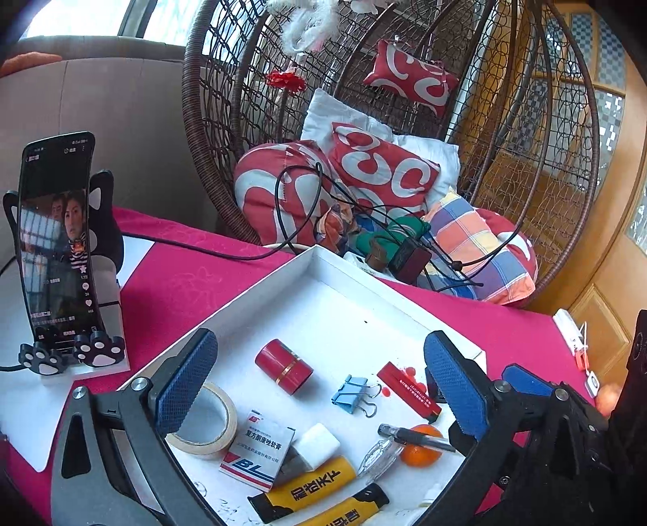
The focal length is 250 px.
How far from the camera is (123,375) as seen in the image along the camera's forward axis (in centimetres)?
13.8

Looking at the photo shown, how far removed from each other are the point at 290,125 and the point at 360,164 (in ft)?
0.77

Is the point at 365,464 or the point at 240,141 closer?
the point at 365,464

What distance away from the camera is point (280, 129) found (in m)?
0.59

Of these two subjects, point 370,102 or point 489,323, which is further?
point 370,102

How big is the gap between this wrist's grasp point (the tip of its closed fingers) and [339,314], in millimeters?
149

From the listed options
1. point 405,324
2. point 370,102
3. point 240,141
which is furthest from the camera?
point 370,102

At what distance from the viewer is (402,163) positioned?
2.276ft

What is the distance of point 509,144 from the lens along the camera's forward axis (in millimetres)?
637

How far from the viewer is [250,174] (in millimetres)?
338

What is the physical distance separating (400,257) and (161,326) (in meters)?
0.35

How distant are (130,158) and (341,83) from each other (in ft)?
2.25

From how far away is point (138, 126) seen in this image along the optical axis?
0.34m

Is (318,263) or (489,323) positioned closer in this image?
(318,263)

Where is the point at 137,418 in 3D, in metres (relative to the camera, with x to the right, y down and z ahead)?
(-0.053, 0.044, 0.047)

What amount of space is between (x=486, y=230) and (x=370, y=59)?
0.67 meters

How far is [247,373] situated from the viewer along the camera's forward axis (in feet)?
0.62

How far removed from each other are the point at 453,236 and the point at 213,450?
634 millimetres

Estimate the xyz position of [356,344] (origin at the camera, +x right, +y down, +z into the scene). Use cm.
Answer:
(3.8, 8.3, 25.1)

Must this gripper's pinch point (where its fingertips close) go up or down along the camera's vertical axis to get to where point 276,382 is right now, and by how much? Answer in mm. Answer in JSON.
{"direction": "down", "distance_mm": 56}

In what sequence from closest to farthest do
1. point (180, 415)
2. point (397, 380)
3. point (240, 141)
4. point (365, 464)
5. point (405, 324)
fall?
point (180, 415)
point (365, 464)
point (397, 380)
point (405, 324)
point (240, 141)

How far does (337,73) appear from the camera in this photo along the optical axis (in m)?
0.65

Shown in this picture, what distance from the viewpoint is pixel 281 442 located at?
12.6 cm

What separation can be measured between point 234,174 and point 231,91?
0.686 feet

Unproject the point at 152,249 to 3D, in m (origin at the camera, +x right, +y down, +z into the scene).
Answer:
(-0.200, -0.019, 0.248)

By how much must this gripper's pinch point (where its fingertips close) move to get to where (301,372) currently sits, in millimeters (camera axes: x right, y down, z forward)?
(-14, 46, 45)

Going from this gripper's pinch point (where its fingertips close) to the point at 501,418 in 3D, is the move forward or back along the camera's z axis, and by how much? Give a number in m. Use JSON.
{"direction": "back", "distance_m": 0.081}
